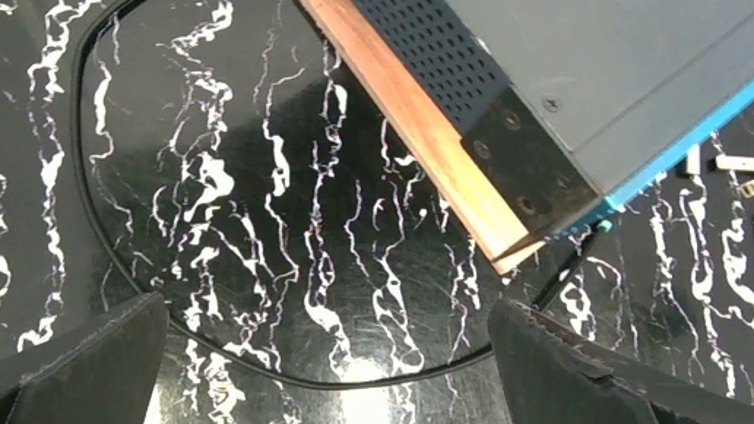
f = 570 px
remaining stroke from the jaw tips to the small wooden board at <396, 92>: 13.0 inches
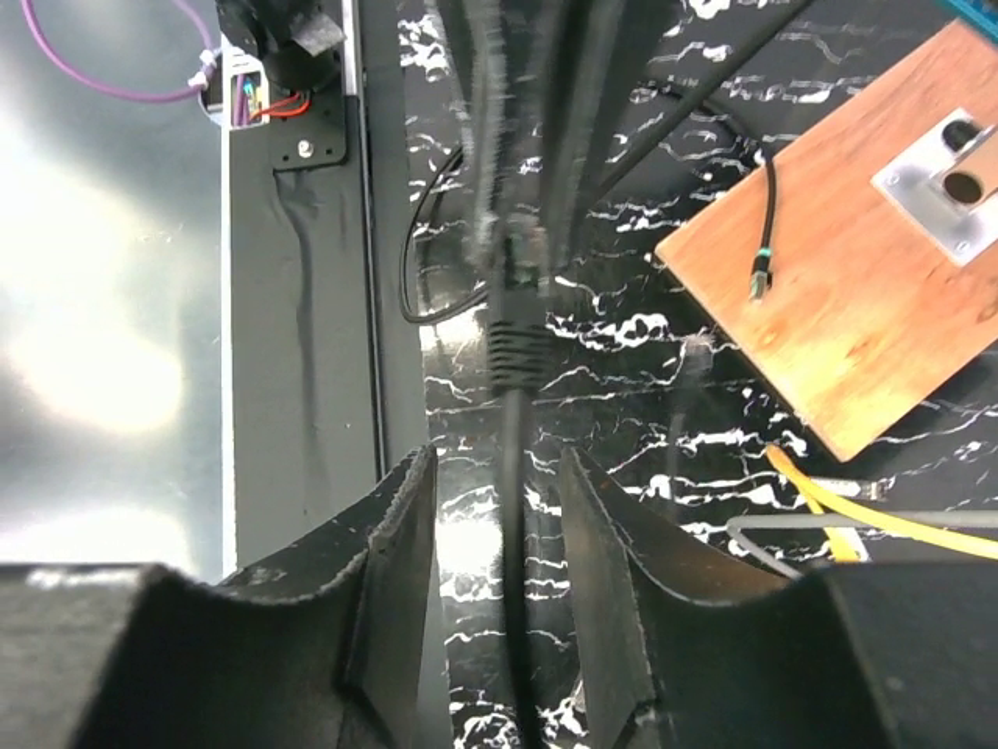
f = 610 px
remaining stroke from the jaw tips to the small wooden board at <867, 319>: 10.3 inches
